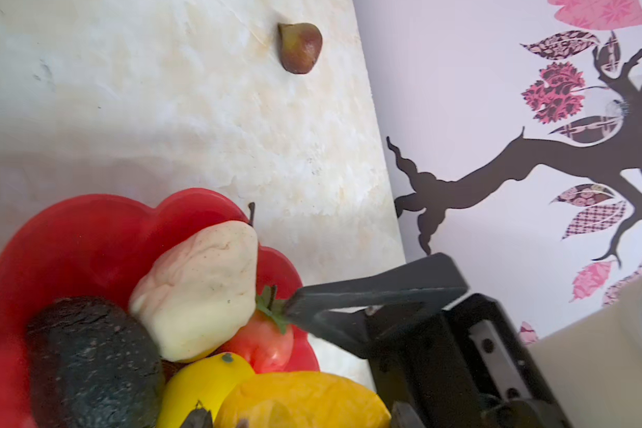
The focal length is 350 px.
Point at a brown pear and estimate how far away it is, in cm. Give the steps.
Location: (301, 36)
Edges: (280, 49), (321, 47)
Apparent size = √((321 - 280)² + (49 - 47)²) = 41 px
Real size ≈ 4.7 cm
Depth = focal length × real size / apparent size = 350 × 4.7 / 41 = 40.1 cm
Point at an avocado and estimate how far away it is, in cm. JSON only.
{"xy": [96, 376], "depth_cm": 15.7}
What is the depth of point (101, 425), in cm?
15.6
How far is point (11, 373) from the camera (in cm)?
15.8
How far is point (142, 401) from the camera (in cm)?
17.0
